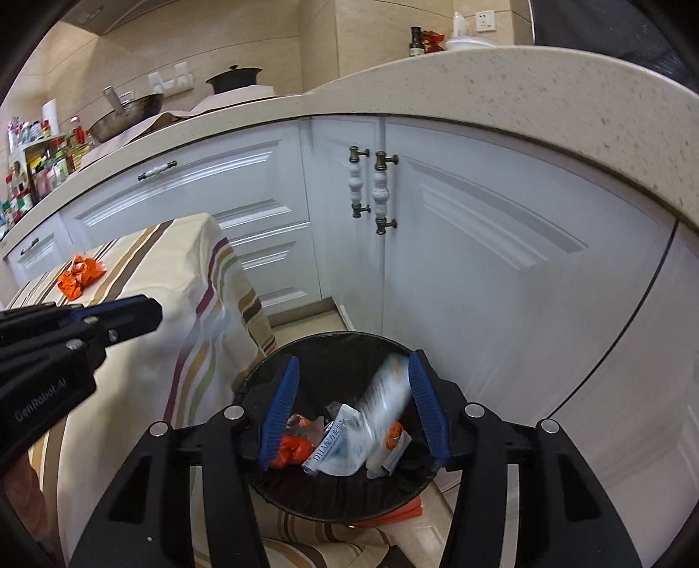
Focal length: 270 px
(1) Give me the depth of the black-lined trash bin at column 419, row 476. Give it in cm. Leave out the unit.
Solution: 23.8
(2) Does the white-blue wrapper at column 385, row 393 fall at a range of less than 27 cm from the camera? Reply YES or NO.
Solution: NO.
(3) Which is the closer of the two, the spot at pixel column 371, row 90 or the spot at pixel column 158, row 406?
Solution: spot at pixel column 158, row 406
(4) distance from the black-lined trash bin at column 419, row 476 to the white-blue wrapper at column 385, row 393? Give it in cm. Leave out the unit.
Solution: 15.6
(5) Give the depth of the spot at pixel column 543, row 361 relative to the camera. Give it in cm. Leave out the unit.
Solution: 17.9
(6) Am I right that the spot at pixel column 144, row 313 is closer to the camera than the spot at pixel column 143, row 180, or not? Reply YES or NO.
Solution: YES.
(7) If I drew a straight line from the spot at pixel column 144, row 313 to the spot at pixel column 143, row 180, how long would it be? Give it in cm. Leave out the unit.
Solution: 66.3
